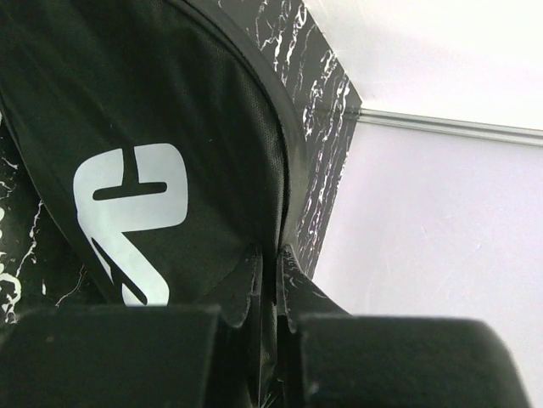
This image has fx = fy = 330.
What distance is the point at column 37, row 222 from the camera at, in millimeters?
251 millimeters
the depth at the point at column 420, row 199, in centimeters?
80.2 centimeters
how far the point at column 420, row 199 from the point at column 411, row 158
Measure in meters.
0.104 meters
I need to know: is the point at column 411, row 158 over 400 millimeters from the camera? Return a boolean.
true
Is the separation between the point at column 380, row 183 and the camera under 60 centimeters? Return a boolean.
false
